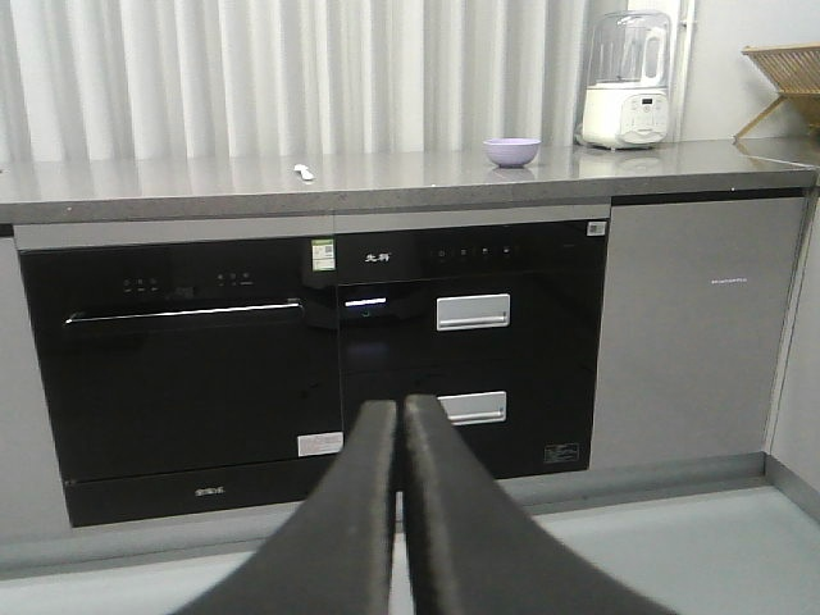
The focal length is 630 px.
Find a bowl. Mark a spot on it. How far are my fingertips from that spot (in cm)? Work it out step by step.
Where the fingertips would meet: at (398, 437), depth ~ 12.0 cm
Bowl: at (508, 153), depth ~ 143.8 cm
Ahead = object depth - fingertip depth = 143.8 - 12.0 = 131.8 cm
Right of the fingertips ~ 25.1 cm
Down from the fingertips ~ -31.7 cm
Straight-line distance = sqrt(ahead**2 + right**2 + down**2) = sqrt(131.8**2 + 25.1**2 + (-31.7)**2) = 137.9 cm
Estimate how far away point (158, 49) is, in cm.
172.9
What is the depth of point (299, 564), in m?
0.07
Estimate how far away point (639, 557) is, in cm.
141.5
